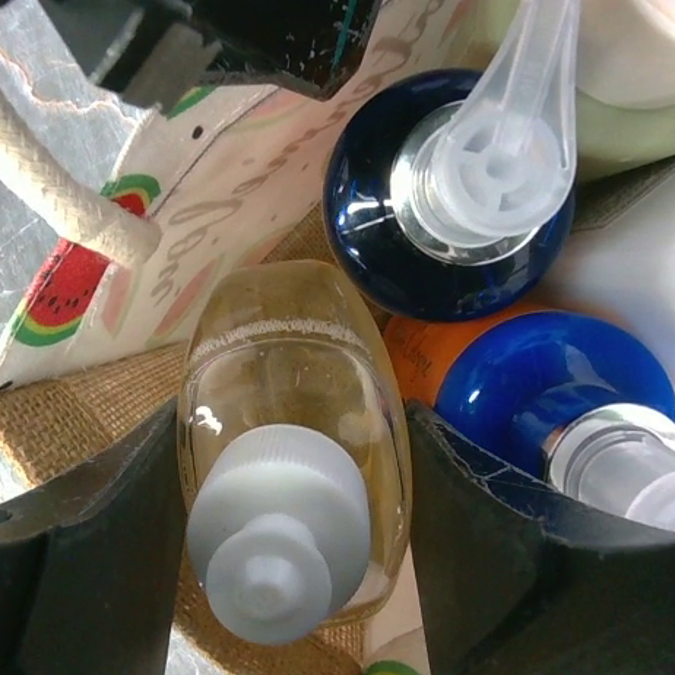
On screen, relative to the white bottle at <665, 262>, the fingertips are lower.
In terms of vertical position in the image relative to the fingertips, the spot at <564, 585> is further down.
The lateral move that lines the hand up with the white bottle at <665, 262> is 7.0 cm right.
